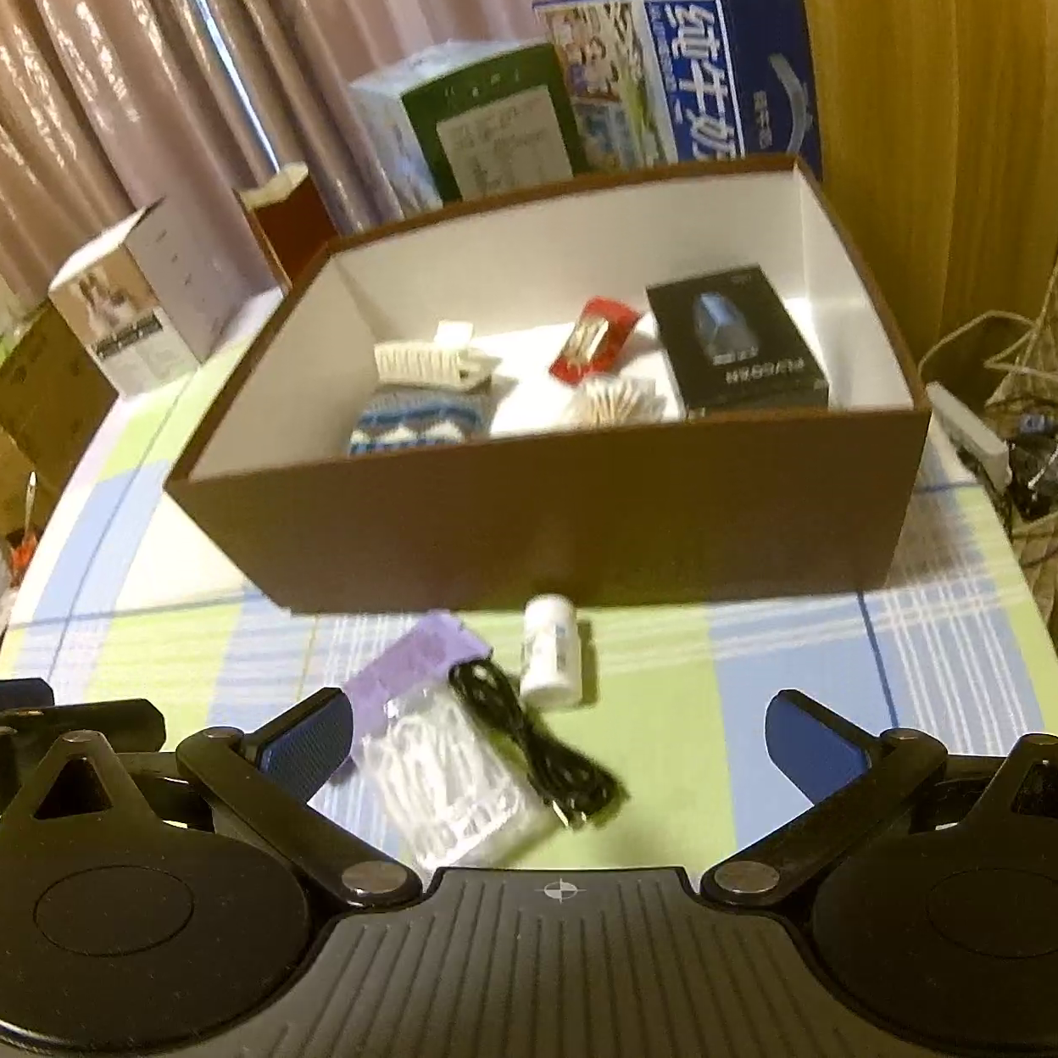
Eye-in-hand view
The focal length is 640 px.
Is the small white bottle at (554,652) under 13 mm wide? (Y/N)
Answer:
N
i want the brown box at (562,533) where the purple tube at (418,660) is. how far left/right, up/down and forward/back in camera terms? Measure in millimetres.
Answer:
71 mm to the left, 62 mm down, 43 mm forward
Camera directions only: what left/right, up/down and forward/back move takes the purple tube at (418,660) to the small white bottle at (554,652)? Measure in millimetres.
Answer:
68 mm to the right, 11 mm up, 29 mm back
